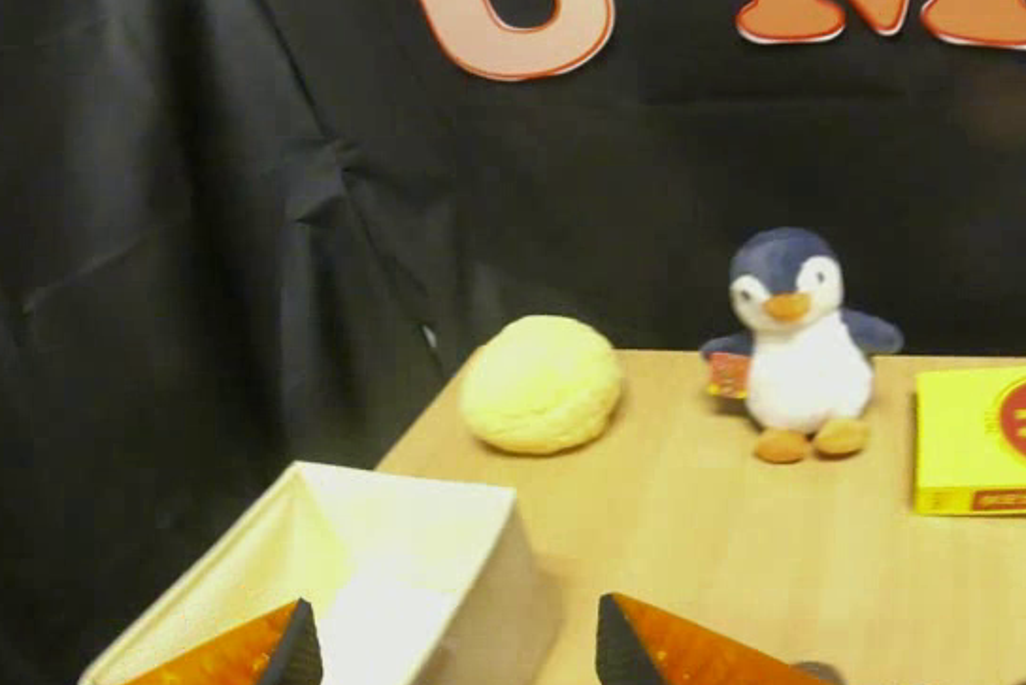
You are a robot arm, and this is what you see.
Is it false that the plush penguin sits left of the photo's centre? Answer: Yes.
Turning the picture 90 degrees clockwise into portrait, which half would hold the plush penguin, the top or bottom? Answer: Bottom.
